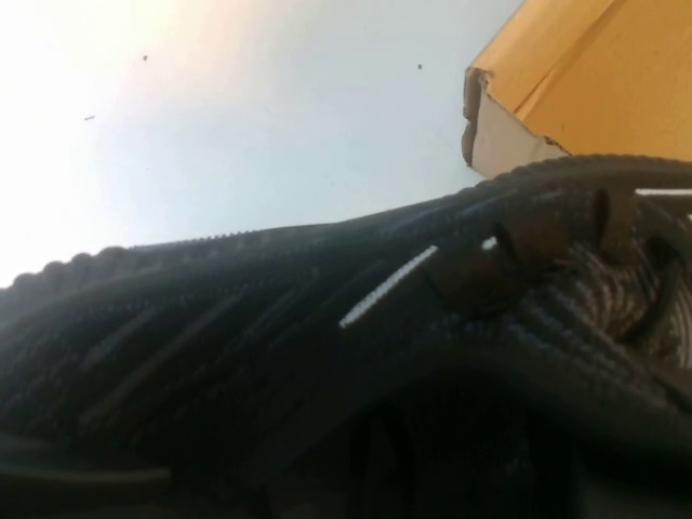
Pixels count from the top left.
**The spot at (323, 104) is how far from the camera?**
Maybe 39.4 cm.

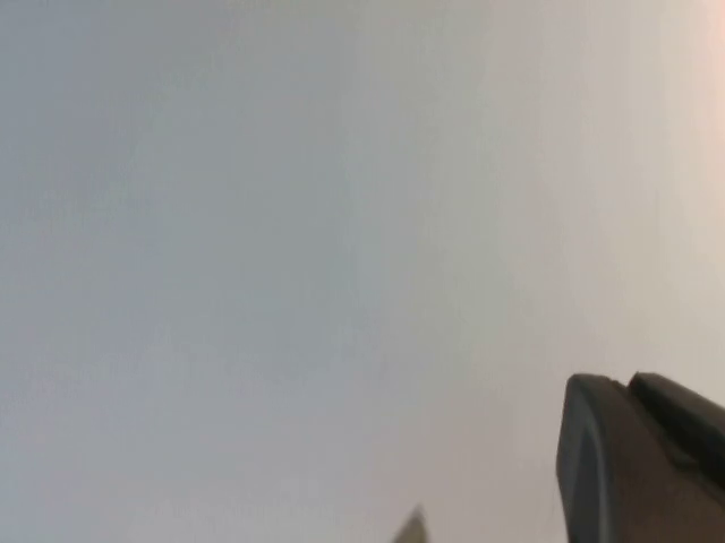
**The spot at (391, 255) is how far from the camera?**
Maybe 63.3 cm.

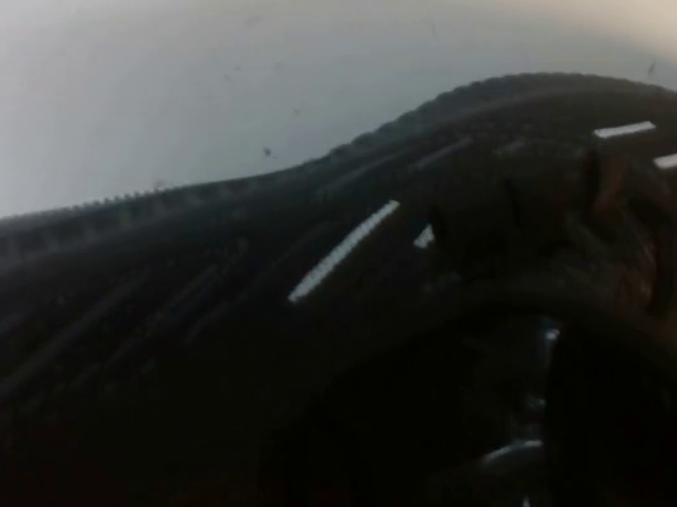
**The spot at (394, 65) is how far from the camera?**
Maybe 22.1 cm.

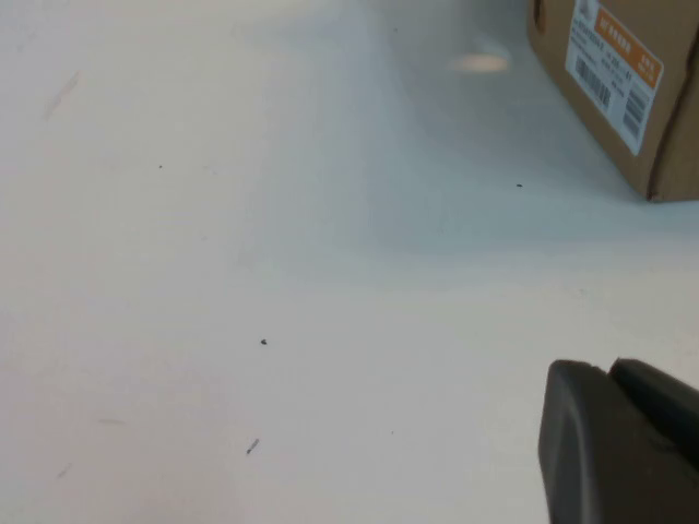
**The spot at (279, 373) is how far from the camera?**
Maybe 26.8 cm.

